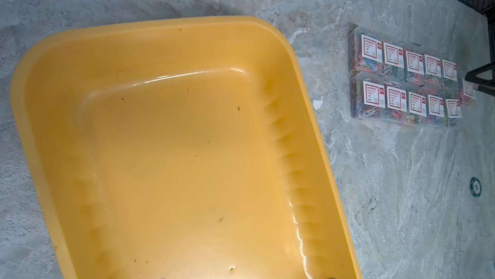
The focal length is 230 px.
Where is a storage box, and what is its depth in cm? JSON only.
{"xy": [17, 94], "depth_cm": 15.6}
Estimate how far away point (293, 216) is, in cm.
30.5
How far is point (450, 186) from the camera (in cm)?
44.8
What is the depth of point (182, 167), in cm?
26.0
